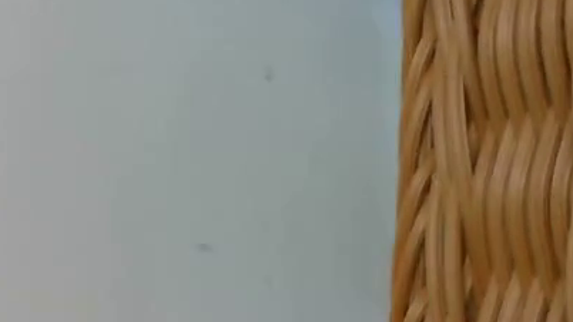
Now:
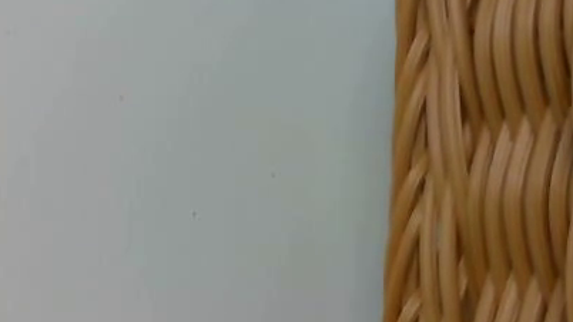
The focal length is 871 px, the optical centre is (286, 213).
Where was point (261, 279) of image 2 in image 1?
out of view
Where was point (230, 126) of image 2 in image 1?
out of view
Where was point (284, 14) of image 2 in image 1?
out of view
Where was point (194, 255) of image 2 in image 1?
out of view
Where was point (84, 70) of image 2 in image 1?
out of view
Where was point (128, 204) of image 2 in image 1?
out of view
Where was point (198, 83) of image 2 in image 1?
out of view
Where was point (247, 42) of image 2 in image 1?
out of view
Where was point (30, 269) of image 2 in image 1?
out of view
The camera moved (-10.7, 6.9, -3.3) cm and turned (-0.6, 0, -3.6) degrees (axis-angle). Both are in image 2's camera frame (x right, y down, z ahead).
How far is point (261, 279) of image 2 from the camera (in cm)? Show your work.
In image 1: out of view, so can't triangulate
Estimated depth ≈ 27.7 cm
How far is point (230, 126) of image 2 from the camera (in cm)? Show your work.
In image 1: out of view, so can't triangulate
Estimated depth ≈ 27.5 cm
